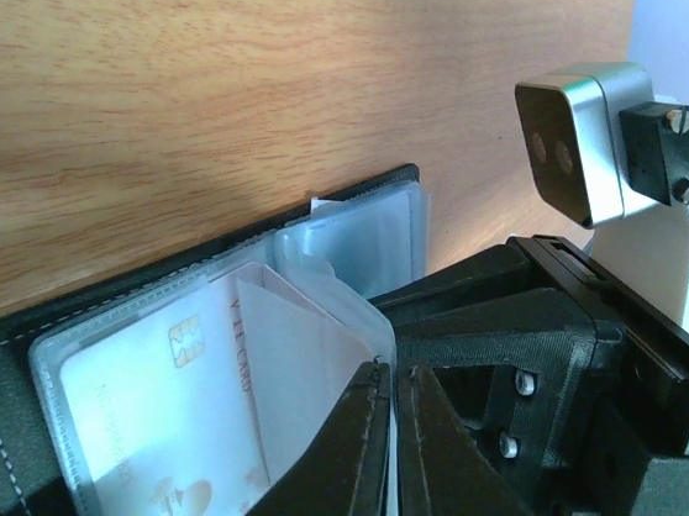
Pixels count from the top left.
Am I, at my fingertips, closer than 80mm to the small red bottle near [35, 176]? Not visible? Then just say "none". none
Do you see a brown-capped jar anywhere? Nope
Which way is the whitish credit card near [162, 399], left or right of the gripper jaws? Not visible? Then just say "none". Left
